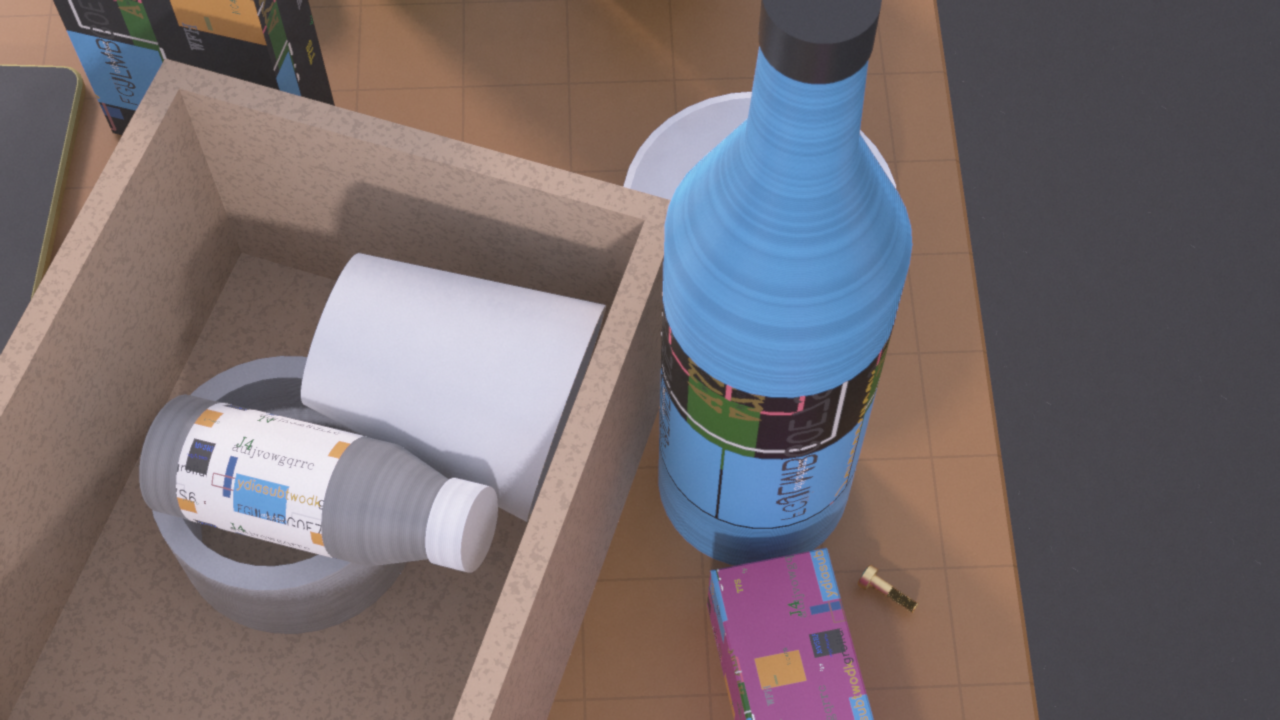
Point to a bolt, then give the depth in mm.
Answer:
[885,588], 693 mm

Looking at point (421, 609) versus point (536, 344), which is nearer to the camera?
point (536, 344)

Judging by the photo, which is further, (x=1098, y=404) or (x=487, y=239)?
(x=1098, y=404)

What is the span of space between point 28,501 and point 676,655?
9.54 inches

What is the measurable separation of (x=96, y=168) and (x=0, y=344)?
0.09 meters

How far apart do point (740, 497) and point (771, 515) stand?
0.060 ft

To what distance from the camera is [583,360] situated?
687 mm

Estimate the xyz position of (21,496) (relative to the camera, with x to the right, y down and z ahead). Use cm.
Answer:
(-21.5, 4.8, 63.2)

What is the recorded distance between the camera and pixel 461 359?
619 mm

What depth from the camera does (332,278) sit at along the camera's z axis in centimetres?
75.9

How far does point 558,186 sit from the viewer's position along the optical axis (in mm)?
643

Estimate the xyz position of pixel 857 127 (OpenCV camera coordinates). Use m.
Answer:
(0.059, -0.063, 0.493)

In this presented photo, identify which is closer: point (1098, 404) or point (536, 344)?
point (536, 344)

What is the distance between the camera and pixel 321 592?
0.66 metres

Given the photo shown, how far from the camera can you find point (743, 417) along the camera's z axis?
23.16 inches

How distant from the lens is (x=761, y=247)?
0.52m

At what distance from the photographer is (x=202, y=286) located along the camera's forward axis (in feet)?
2.41

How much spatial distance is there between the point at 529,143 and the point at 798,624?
0.26m
